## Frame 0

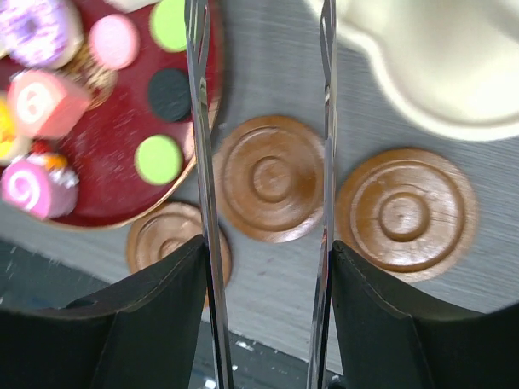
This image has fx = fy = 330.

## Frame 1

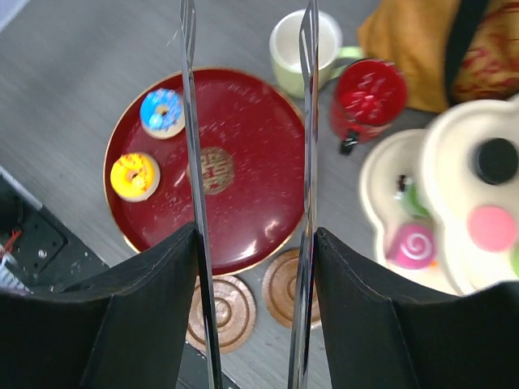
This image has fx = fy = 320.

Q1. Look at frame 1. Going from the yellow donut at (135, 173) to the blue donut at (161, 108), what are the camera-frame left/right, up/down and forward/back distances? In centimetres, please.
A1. right by 3 cm, then up by 9 cm, then forward by 1 cm

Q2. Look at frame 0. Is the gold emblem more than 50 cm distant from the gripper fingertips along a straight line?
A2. no

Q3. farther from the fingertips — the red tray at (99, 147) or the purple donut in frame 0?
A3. the purple donut

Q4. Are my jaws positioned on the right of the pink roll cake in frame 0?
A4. yes

